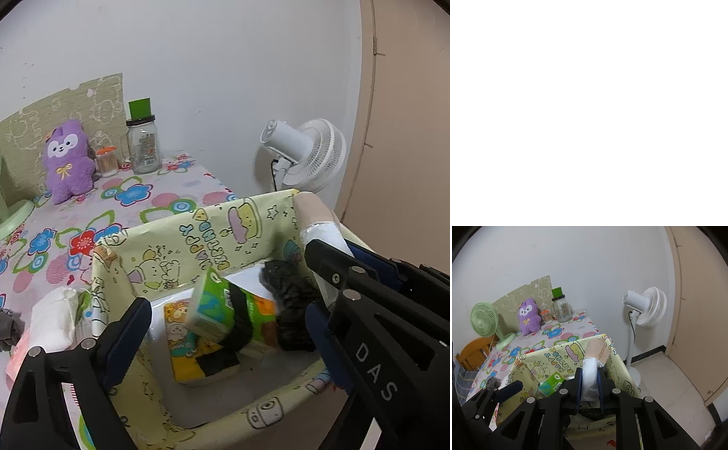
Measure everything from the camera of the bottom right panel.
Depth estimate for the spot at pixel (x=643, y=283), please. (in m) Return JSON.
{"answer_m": 0.640}
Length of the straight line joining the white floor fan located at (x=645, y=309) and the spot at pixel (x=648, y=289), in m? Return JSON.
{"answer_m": 0.149}
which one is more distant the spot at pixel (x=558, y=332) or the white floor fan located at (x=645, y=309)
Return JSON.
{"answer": "white floor fan located at (x=645, y=309)"}
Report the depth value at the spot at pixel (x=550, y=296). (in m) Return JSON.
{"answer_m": 0.587}
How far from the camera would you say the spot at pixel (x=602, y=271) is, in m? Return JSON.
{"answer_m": 0.560}
